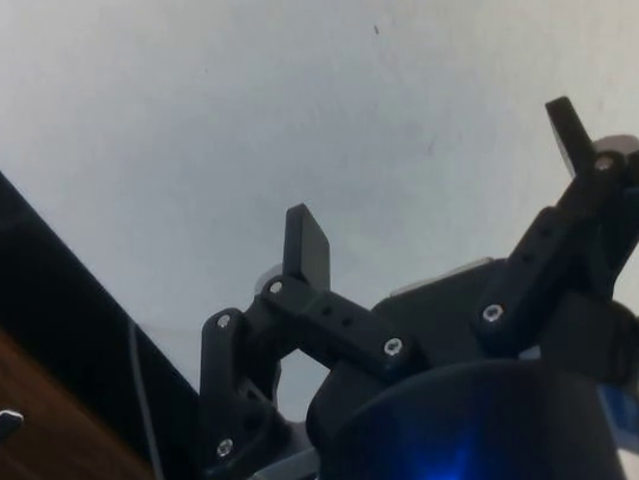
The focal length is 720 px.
(1) how far is it the point at (x=11, y=313) to the point at (x=297, y=75)
Measure in m.
Solution: 0.582 m
(2) From this vantage point, how far off is the point at (x=243, y=182) (m)?
Solution: 0.503 m
(3) How far is the point at (x=297, y=75) from me, looking through this camera (m)?
Solution: 0.430 m
